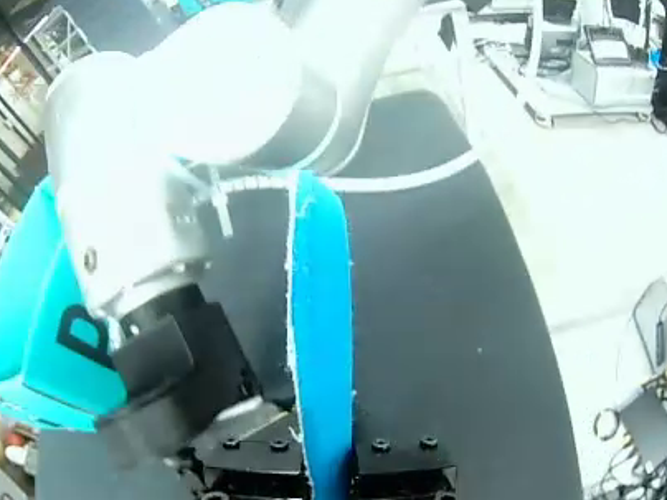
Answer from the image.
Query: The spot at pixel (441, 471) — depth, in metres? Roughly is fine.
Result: 0.07 metres.
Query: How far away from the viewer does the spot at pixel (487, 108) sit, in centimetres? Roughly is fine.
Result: 148 centimetres.
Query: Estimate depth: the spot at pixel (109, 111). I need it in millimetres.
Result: 176 millimetres.
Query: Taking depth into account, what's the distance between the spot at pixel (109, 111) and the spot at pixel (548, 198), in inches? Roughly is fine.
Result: 53 inches.
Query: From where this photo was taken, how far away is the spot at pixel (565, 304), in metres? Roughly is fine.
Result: 0.88 metres.
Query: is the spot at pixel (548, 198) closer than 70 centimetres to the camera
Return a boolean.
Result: False
